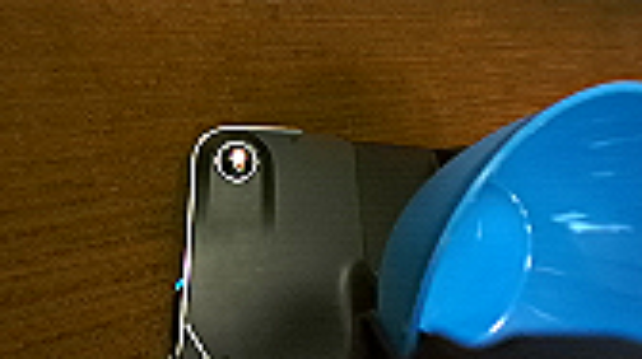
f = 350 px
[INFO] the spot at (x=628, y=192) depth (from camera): 15.9 cm
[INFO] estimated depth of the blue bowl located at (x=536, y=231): 18.3 cm
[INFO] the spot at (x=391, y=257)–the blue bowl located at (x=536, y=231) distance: 9.8 cm
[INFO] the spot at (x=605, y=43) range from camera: 102.8 cm
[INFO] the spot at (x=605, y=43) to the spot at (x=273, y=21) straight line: 98.7 cm
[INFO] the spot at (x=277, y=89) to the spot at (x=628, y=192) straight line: 53.9 cm
